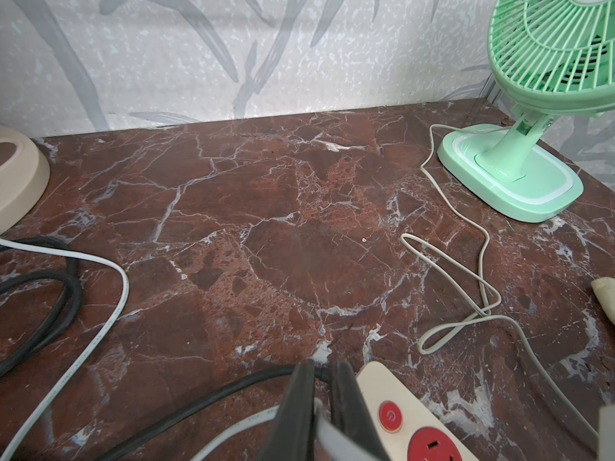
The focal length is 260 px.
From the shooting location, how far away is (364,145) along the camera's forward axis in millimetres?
424

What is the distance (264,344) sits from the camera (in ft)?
0.743

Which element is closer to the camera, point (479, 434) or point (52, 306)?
point (479, 434)

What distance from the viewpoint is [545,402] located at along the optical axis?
0.212 meters

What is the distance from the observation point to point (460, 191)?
0.374 metres

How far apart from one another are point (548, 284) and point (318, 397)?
292 mm

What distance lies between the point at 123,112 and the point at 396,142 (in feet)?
1.427

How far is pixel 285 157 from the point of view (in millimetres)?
385

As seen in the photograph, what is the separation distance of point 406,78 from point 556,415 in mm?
555

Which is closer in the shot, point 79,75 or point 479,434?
point 479,434

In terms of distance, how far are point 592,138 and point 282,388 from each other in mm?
695

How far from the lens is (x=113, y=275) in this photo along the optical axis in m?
0.255

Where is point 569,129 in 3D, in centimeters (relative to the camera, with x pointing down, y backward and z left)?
(-19.5, -50.0, -54.1)

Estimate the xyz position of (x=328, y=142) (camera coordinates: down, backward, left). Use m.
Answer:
(-0.134, -0.419, -0.035)

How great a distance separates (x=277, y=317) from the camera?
0.790 ft

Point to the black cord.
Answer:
(202, 402)

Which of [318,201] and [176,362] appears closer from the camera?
[176,362]

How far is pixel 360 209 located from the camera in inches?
13.14
